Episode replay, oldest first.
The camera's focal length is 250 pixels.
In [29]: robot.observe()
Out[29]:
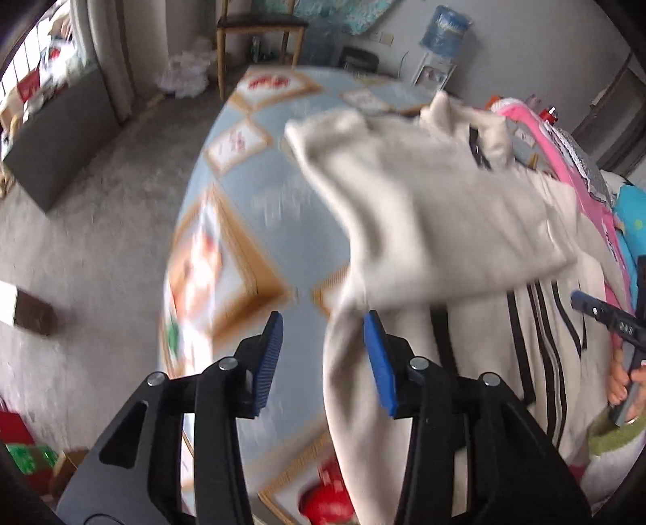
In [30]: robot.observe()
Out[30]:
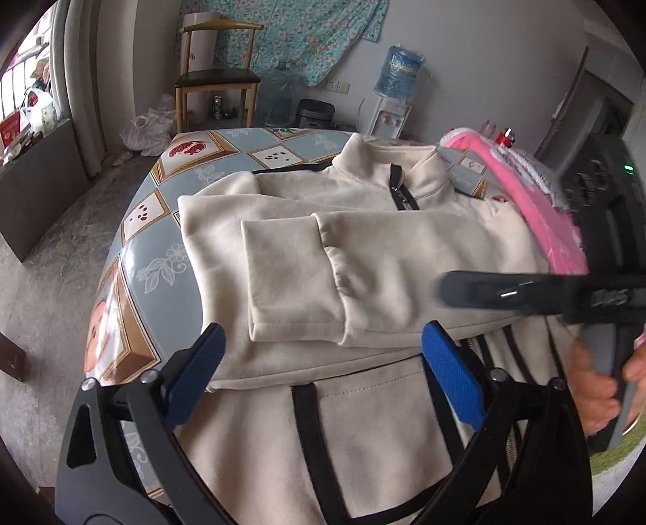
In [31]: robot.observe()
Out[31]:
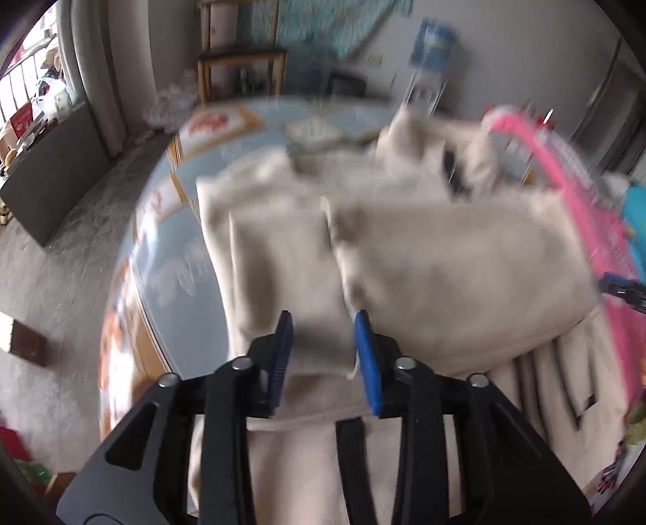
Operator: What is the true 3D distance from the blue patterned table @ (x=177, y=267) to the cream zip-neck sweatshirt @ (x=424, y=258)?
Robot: 18.9 cm
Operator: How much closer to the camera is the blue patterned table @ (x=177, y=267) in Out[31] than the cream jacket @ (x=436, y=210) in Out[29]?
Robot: 4.8 cm
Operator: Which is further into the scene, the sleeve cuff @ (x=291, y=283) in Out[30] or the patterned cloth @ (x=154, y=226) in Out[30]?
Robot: the patterned cloth
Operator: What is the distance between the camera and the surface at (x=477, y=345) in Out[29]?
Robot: 16.1 cm
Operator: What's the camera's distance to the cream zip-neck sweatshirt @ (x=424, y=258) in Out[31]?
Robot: 18.0 cm
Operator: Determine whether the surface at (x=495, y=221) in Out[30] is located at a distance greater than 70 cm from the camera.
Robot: no
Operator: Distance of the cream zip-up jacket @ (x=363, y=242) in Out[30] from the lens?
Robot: 21.7 cm
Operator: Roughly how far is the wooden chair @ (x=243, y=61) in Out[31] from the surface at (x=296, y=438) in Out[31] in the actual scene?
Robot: 118.1 cm
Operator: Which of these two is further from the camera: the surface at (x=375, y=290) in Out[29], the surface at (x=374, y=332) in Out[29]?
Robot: the surface at (x=375, y=290) in Out[29]
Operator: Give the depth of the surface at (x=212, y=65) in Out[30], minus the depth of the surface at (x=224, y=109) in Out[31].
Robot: 83.1 cm
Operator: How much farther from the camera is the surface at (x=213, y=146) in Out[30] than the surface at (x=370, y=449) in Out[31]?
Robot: 21.9 cm
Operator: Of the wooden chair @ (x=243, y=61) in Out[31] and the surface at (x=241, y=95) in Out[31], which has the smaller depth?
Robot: the wooden chair @ (x=243, y=61) in Out[31]
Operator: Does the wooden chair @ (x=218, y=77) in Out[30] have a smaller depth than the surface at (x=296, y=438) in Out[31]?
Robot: no
